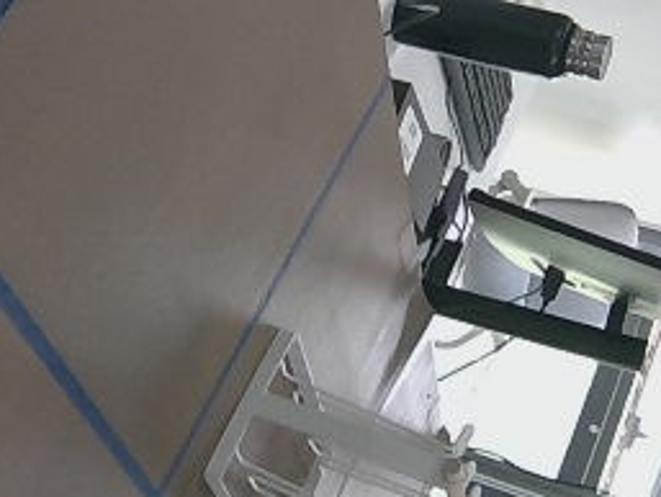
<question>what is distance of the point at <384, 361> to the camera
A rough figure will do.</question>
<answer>48 inches.</answer>
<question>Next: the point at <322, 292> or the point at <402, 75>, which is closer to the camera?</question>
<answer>The point at <322, 292>.</answer>
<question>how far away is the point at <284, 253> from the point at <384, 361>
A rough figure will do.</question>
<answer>15 inches.</answer>
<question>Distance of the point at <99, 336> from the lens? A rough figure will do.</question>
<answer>26 inches.</answer>
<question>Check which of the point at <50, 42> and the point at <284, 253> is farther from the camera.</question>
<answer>The point at <284, 253>.</answer>
